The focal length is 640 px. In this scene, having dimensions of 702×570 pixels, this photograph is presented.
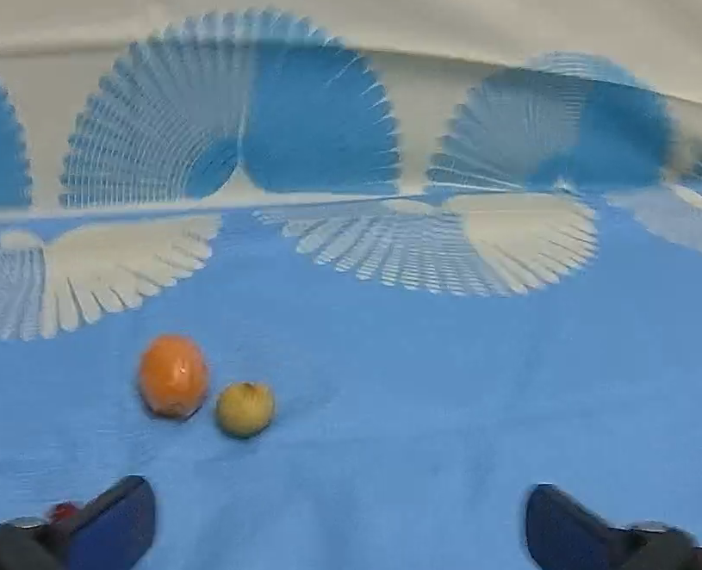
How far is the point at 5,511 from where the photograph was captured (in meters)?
0.242

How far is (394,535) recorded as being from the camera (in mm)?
246

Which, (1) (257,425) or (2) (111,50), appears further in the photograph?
(2) (111,50)

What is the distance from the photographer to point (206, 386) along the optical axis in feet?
0.999

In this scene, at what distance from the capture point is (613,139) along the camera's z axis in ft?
1.897

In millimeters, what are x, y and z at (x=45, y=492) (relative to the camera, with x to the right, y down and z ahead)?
(-137, 90, 253)

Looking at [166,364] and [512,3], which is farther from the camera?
[512,3]

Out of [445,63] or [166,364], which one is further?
[445,63]

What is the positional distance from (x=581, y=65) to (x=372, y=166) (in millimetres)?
220

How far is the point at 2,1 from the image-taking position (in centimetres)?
40.6

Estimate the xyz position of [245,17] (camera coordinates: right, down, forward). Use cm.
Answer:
(-8.0, -20.7, 46.3)

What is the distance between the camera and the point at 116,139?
1.538 feet

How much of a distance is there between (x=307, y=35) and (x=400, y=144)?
0.120 meters

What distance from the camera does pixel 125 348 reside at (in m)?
0.345

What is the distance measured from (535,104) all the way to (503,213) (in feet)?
0.389

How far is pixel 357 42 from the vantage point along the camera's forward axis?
1.609 ft

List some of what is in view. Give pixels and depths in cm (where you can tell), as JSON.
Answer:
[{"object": "orange fruit", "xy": [174, 377], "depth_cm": 29.5}, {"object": "sheet", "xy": [605, 407], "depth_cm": 32.2}, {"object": "red fruit", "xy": [64, 512]}]

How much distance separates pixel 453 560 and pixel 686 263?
0.345 m
